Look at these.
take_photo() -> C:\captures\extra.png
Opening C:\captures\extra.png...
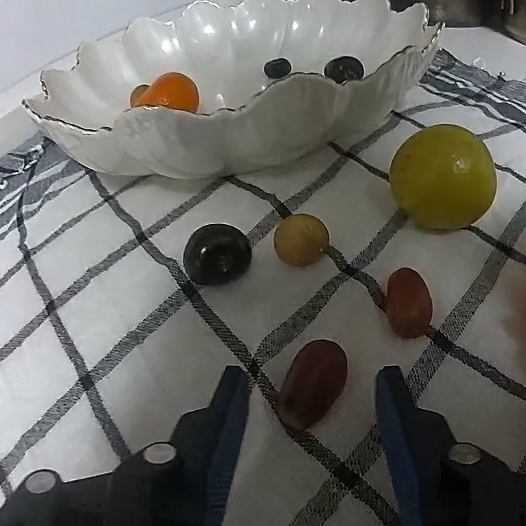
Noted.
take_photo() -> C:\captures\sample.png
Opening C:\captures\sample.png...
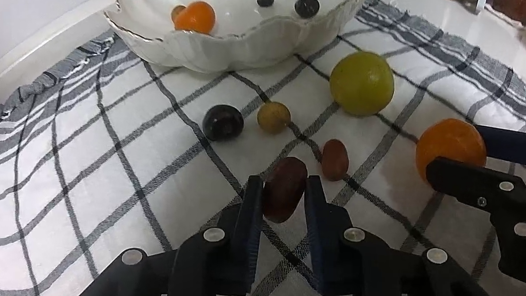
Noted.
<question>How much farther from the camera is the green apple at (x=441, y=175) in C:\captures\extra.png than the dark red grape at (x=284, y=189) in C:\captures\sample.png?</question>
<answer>4.5 cm</answer>
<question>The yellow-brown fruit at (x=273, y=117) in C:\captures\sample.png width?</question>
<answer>2.4 cm</answer>
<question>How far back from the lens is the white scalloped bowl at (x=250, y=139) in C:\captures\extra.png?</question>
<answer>17.7 cm</answer>
